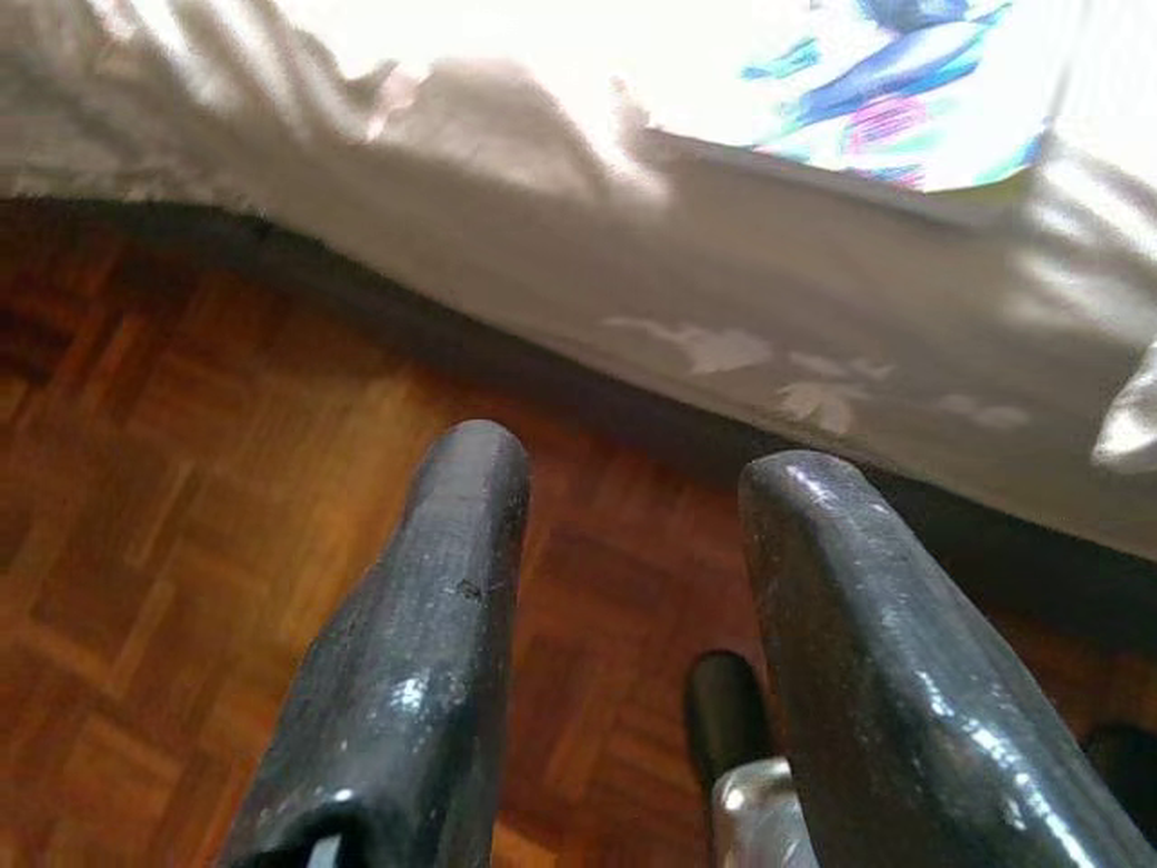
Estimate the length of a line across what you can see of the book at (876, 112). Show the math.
Real size ≈ 16.3 cm
Edges: (648, 112), (1053, 112)
Size in pixels = 1053 - 648 = 405 px
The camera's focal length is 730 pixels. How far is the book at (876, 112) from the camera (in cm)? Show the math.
Depth = focal length * real size / size in pixels = 730 * 16.3 / 405 = 29.4 cm
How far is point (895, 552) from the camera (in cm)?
7.0
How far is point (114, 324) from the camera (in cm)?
91.3
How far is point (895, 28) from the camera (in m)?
0.30
